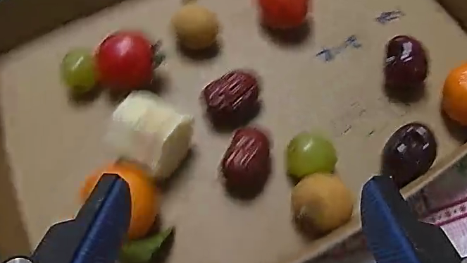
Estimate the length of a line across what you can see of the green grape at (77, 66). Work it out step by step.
True span ≈ 2.5 cm
Edges: (74, 49), (82, 93)
Apparent span = √((82 - 74)² + (93 - 49)²) = 45 px
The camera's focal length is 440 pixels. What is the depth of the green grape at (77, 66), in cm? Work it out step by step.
Distance = focal length · true span / apparent span = 440 · 2.5 / 45 = 24.4 cm
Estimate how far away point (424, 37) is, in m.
0.259
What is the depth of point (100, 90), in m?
0.237
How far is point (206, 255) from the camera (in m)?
0.182
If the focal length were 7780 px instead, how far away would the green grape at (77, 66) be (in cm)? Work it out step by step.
Distance = focal length · true span / apparent span = 7780 · 2.5 / 45 = 432.2 cm
